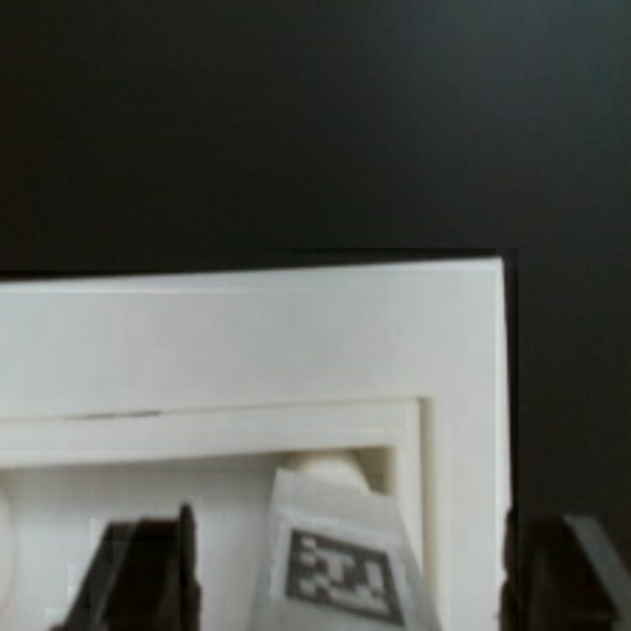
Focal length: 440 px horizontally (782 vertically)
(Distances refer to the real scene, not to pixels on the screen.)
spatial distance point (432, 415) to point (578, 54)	8.7cm.
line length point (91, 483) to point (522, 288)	13.9cm.
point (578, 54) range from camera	14.2cm.
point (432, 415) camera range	11.2cm.
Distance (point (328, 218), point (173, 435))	6.0cm.
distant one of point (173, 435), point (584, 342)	Point (584, 342).
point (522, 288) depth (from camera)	14.3cm.
